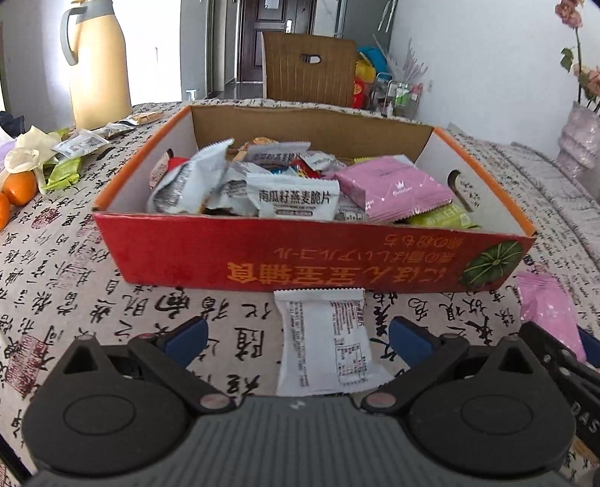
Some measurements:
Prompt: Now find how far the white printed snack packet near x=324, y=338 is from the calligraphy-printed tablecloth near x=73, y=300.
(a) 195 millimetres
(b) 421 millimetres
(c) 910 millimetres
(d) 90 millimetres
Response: (a)

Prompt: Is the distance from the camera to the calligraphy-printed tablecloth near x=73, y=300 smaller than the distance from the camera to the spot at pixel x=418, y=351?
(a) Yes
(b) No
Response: (b)

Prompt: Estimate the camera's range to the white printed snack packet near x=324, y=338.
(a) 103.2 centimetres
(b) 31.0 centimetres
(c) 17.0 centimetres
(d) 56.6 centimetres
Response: (c)

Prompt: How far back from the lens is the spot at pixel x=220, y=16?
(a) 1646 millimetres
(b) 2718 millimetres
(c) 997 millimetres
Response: (b)

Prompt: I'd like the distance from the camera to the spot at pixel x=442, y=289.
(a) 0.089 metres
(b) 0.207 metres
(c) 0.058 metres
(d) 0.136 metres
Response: (b)

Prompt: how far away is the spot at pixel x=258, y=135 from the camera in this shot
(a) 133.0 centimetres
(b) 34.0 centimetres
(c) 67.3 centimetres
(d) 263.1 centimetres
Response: (b)

